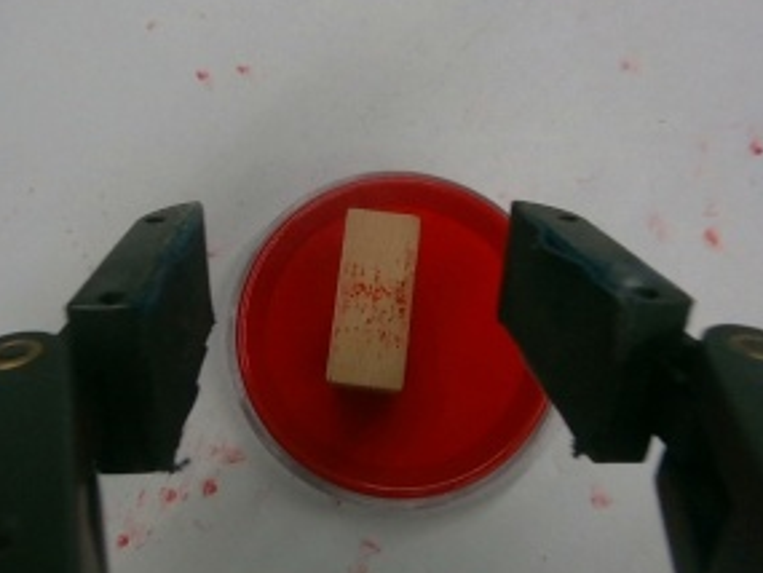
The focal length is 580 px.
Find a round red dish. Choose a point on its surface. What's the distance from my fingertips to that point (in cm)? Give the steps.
Where the fingertips would meet: at (352, 259), depth ≈ 10.8 cm
Round red dish: at (461, 354), depth ≈ 13.5 cm
Ahead = object depth − fingertip depth = 13.5 − 10.8 = 2.7 cm
Right of the fingertips ≈ 2.7 cm
Down from the fingertips ≈ 2.1 cm
Straight-line distance = √(ahead² + right² + down²) = √(2.7² + 2.7² + 2.1²) = 4.4 cm
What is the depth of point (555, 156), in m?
0.159
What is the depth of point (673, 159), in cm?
15.8
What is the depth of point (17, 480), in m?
0.056
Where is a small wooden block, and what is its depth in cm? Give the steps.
Position in the image: (376, 295)
Opposite edges: (364, 386), (383, 213)
Apparent size = √((383 − 364)² + (386 − 213)²) = 174 px
Real size ≈ 3.5 cm
Distance = focal length × real size / apparent size = 580 × 3.5 / 174 = 11.7 cm
